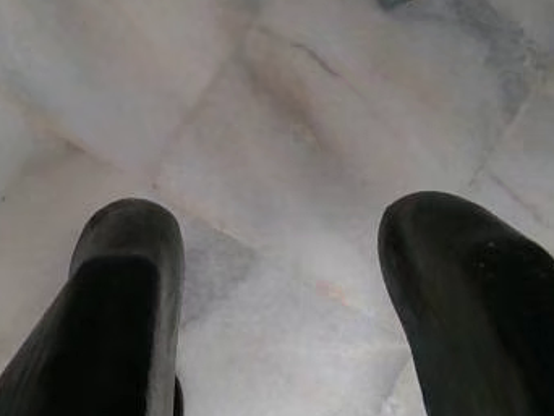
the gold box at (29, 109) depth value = Not in view
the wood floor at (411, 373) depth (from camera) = Wood floor not found
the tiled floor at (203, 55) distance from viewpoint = 0.681 meters
